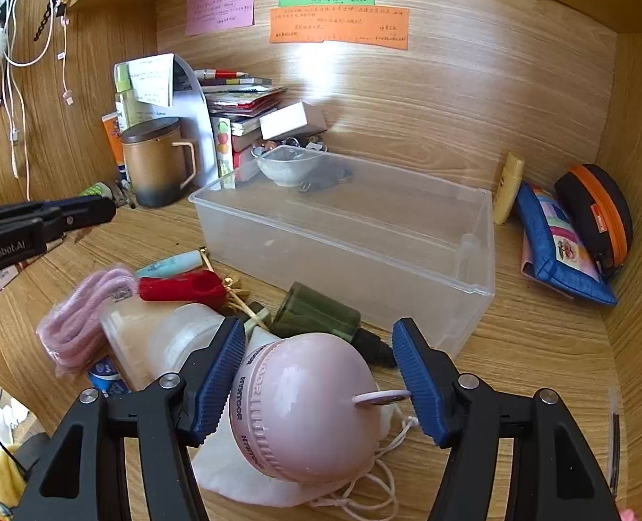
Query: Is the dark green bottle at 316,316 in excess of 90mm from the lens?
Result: yes
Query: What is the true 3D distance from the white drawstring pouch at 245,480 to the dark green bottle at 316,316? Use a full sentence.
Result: The real-world distance between the white drawstring pouch at 245,480 and the dark green bottle at 316,316 is approximately 112mm.
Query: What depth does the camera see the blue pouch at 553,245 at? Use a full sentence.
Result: The blue pouch at 553,245 is at a depth of 229mm.
